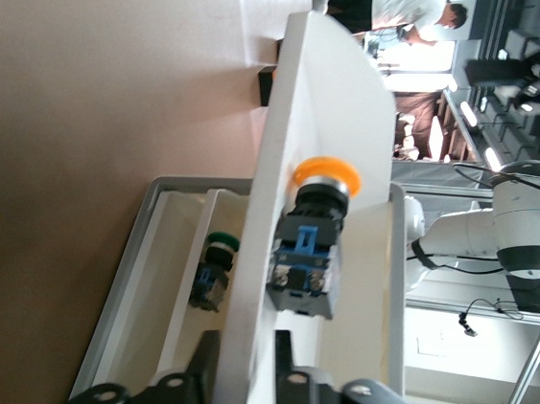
Aligning the claw with the button at (309, 245) in the gripper's own frame takes one inch to the right and two inches up.
